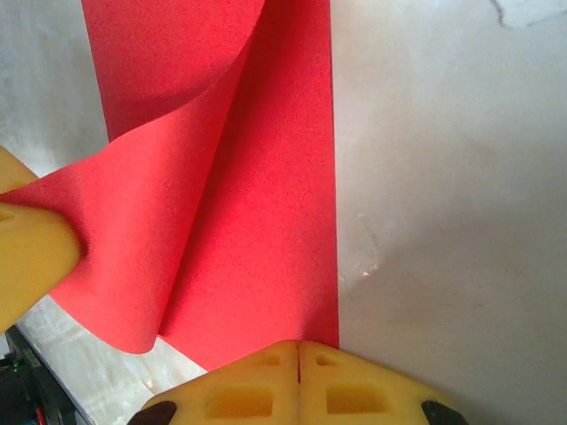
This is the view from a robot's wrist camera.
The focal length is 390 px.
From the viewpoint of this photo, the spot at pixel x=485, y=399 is 63 mm away.
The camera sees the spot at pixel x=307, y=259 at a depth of 84 mm.
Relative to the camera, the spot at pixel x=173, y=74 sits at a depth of 107 mm.
